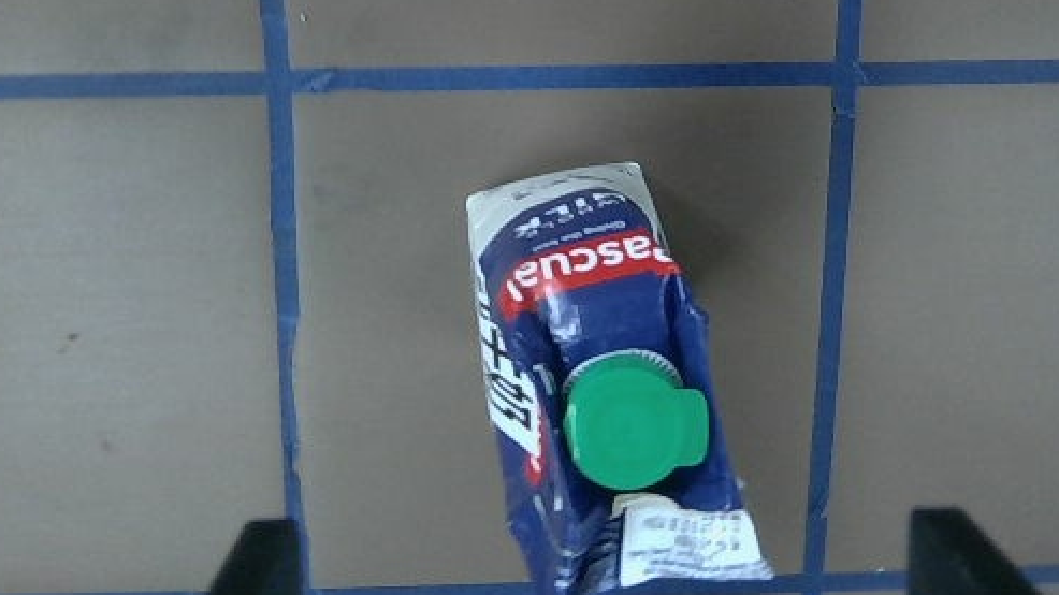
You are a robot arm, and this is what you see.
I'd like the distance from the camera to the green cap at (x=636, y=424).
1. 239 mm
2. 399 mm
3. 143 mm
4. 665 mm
1. 239 mm
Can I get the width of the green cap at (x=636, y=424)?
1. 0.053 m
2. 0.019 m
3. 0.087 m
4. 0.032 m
4. 0.032 m
